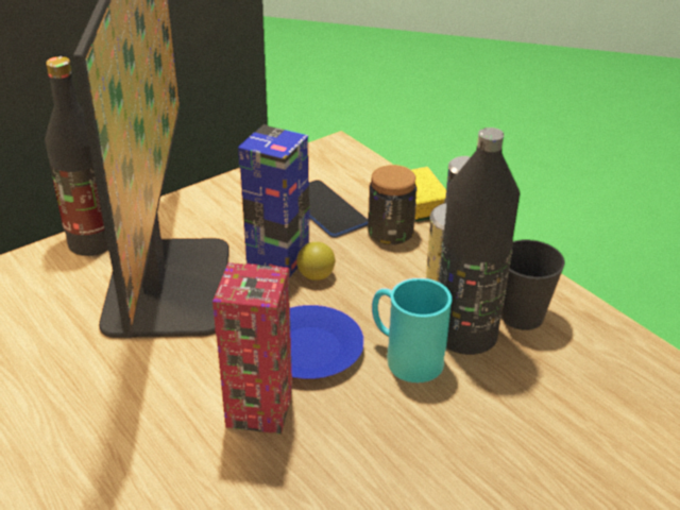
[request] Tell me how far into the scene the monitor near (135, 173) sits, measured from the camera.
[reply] approx. 1.03 m
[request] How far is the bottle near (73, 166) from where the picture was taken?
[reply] approx. 1.26 m
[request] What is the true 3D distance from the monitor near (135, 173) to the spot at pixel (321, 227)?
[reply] approx. 0.44 m
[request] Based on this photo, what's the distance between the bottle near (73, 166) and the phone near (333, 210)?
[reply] approx. 0.41 m
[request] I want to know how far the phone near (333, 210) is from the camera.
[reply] approx. 1.45 m
